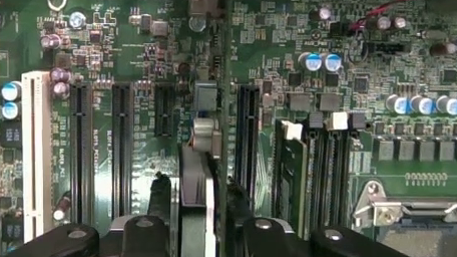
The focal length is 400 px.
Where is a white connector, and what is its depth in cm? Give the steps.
Location: (35, 82)
Edge pixels: (22, 157), (51, 156)
Size in the image = sqrt((51 - 22)^2 + (157 - 156)^2) = 29 px
Real size ≈ 1.3 cm
Distance = focal length * real size / size in the image = 400 * 1.3 / 29 = 17.9 cm
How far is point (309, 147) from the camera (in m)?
0.194
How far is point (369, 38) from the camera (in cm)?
19.5
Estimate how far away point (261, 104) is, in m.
0.198
